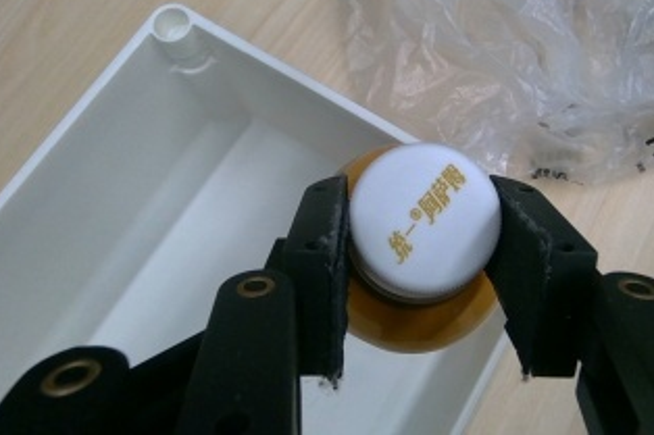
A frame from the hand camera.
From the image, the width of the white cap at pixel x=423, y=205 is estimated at 29 mm.
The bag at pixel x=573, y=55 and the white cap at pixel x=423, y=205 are 187 mm apart.
